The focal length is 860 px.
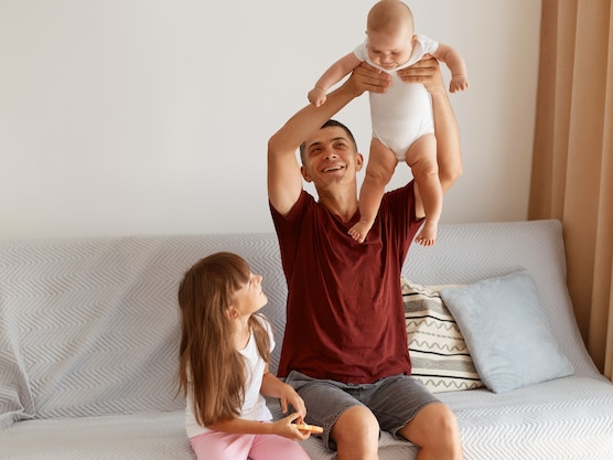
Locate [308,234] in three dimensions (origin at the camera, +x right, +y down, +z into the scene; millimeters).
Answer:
(4, 11, 2197)

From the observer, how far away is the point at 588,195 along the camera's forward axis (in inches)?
116

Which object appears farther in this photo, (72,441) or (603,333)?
(603,333)

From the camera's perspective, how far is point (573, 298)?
303 centimetres

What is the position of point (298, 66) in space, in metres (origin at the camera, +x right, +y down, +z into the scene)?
(-0.03, -0.55, 2.92)

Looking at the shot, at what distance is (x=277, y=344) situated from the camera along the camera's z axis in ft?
8.20

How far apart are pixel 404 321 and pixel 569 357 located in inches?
29.8

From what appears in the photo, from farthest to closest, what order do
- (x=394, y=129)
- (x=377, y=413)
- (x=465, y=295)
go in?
(x=465, y=295) → (x=377, y=413) → (x=394, y=129)

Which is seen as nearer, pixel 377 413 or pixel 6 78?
pixel 377 413

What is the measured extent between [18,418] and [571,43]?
85.9 inches

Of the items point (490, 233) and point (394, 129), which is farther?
point (490, 233)

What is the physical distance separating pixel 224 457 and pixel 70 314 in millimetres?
751

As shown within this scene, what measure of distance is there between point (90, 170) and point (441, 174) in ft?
3.96

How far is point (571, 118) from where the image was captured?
2.96 meters

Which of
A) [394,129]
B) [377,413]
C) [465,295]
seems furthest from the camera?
[465,295]

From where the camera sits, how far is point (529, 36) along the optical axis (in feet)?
10.5

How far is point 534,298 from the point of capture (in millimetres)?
2738

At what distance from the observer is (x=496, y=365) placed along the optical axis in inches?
100

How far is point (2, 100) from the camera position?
2.65 meters

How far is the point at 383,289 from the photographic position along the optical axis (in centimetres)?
221

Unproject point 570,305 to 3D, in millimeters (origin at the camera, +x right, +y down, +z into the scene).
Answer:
(885, 251, 2876)

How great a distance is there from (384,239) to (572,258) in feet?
3.41

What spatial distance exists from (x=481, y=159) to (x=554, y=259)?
51 centimetres
